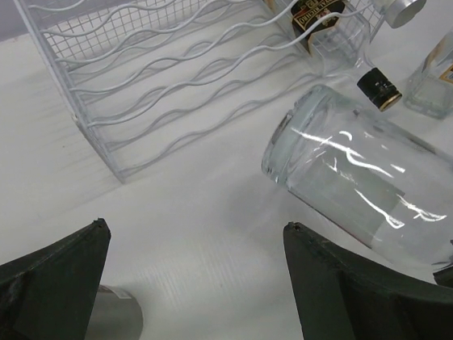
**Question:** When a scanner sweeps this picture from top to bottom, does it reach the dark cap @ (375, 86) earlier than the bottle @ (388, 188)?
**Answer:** Yes

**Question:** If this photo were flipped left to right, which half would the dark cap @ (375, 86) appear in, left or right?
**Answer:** Left

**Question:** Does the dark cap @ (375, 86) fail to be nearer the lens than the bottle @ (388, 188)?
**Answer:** Yes

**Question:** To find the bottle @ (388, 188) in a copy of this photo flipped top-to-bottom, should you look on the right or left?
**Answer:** Right

